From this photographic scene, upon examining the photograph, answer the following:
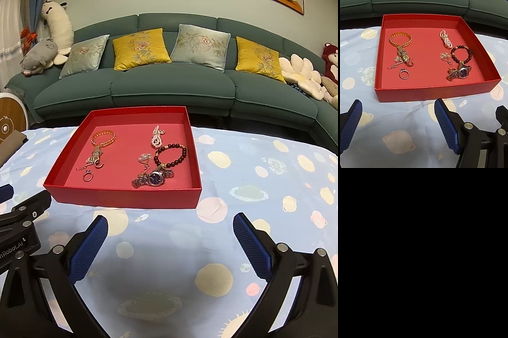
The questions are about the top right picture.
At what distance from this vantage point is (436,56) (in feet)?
0.981

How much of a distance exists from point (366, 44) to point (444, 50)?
207 mm

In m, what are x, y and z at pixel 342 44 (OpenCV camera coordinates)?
(-0.224, -0.108, 0.278)

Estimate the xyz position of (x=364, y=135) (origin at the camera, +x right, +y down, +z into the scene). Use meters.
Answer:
(-0.093, 0.089, 0.179)

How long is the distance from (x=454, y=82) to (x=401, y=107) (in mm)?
120

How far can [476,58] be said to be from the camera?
0.997ft

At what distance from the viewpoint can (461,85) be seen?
0.665 feet

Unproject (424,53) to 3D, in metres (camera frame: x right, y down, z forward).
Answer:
(0.003, -0.072, 0.298)

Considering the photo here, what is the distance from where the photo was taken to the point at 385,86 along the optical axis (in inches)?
9.20

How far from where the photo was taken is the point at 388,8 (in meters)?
0.705

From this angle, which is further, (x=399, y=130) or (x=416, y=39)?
(x=416, y=39)

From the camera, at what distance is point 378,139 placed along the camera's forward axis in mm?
181

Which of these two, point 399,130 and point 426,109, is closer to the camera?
point 399,130

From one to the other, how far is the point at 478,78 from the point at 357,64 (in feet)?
0.935

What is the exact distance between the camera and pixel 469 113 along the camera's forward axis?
0.228 meters

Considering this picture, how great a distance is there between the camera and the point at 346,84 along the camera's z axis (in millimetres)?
222

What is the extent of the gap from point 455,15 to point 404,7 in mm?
396

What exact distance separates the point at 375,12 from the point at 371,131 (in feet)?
2.788

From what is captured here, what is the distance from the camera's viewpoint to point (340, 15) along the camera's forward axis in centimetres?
68.1

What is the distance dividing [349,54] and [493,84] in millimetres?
339

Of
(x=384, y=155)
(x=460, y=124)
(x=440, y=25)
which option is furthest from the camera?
(x=440, y=25)

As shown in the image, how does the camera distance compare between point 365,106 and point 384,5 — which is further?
point 384,5

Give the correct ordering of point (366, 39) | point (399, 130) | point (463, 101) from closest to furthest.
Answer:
point (399, 130), point (463, 101), point (366, 39)
